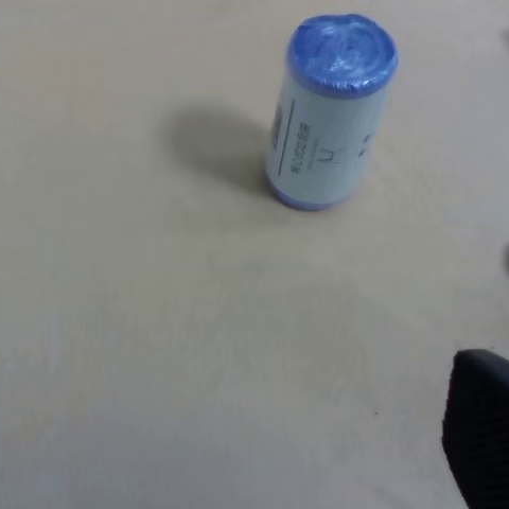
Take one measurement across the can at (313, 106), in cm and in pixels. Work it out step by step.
Real size ≈ 6.2 cm
Edge pixels: (280, 95), (375, 127)
Apparent size = sqrt((375 - 280)^2 + (127 - 95)^2) = 100 px
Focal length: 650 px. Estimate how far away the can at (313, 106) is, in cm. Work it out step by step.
Distance = focal length * real size / apparent size = 650 * 6.2 / 100 = 40.3 cm
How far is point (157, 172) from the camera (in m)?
0.466
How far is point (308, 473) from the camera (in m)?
0.353
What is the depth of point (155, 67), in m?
0.525
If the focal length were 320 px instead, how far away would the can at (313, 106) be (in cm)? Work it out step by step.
Distance = focal length * real size / apparent size = 320 * 6.2 / 100 = 19.8 cm
